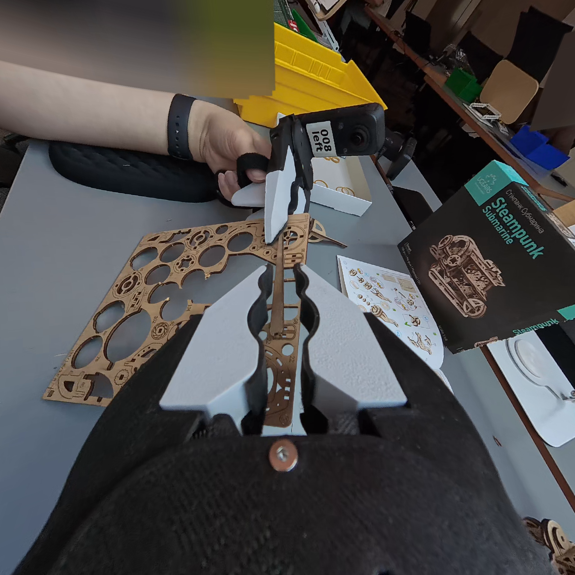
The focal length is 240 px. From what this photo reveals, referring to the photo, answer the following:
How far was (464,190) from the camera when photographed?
13.04 inches

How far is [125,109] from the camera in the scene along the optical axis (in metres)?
0.255

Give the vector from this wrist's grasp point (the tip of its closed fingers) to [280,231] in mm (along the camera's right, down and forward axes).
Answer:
(-5, -34, 47)

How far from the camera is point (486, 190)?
307 mm

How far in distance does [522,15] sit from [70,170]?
2.269 m

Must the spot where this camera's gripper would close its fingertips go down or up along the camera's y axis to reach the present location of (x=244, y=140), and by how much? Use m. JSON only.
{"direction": "up", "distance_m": 0.137}

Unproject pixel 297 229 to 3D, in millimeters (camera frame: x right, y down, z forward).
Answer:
(8, -49, 204)

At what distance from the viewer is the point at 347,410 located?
0.064 metres

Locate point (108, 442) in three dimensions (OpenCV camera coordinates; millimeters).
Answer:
(-42, 36, 56)

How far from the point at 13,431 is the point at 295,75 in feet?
1.784

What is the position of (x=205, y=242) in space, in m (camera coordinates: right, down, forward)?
(-0.073, -0.041, 0.216)

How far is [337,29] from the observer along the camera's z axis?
2907 mm

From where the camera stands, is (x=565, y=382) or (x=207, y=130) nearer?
(x=207, y=130)

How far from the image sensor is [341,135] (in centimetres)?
25.5

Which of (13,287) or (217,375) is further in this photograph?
(13,287)

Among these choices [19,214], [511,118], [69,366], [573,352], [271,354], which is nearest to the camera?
[271,354]

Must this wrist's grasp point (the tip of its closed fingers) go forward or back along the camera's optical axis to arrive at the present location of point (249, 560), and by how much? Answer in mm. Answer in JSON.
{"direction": "back", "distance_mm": 115}

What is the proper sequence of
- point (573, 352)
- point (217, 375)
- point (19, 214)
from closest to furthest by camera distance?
point (217, 375) → point (19, 214) → point (573, 352)

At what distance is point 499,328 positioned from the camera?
0.291 m

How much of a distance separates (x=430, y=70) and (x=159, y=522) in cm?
259.8

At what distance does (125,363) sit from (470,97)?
259.9 centimetres

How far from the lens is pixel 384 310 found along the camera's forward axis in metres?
0.322

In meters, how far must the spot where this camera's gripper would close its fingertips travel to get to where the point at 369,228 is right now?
0.330

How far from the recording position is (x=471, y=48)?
240.7 cm

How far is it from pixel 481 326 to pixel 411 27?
2608mm

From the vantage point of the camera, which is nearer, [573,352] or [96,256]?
[96,256]

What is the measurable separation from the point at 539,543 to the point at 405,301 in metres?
0.275
